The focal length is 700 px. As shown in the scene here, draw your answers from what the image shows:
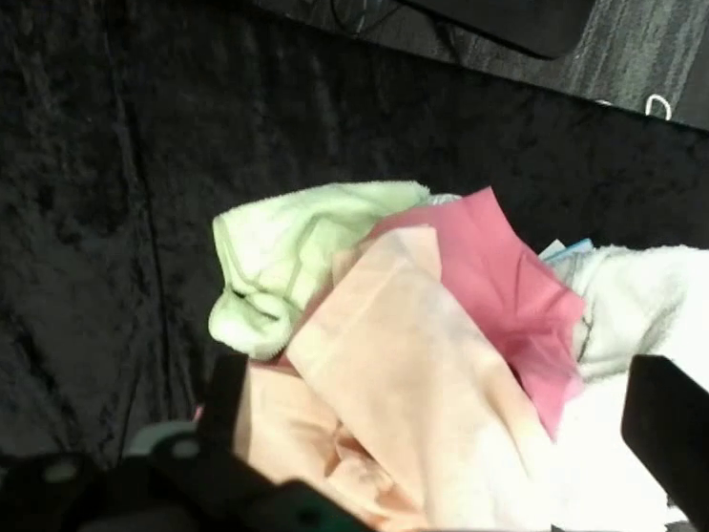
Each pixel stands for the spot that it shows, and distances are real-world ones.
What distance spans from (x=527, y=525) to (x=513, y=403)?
69mm

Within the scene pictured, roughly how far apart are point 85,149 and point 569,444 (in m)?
0.360

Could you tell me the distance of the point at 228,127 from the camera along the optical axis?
461 mm

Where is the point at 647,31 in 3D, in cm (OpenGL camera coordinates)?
(58.0, 46.7, -144.8)

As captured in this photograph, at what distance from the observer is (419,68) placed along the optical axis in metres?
0.473

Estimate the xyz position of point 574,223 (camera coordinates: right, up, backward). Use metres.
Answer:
(0.154, 0.029, -0.504)

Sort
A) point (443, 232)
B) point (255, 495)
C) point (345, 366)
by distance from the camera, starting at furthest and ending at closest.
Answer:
point (443, 232) > point (345, 366) > point (255, 495)

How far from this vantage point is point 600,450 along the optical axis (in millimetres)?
442

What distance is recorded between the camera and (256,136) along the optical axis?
1.523 feet

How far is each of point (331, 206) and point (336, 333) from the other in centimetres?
8.3

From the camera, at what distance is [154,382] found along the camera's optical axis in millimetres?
475

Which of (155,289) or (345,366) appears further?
(155,289)

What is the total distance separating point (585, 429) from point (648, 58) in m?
1.227

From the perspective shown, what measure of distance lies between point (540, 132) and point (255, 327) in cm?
23.7

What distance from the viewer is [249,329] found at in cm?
42.6

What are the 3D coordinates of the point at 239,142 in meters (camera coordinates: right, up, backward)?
(-0.077, 0.082, -0.463)

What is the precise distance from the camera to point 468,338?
38.5 centimetres

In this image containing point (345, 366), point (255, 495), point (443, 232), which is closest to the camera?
point (255, 495)

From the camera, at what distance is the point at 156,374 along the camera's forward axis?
0.474 meters

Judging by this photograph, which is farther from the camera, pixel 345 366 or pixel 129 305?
pixel 129 305

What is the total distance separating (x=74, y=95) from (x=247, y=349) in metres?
0.199

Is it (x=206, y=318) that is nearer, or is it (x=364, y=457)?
(x=364, y=457)

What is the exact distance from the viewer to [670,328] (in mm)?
436
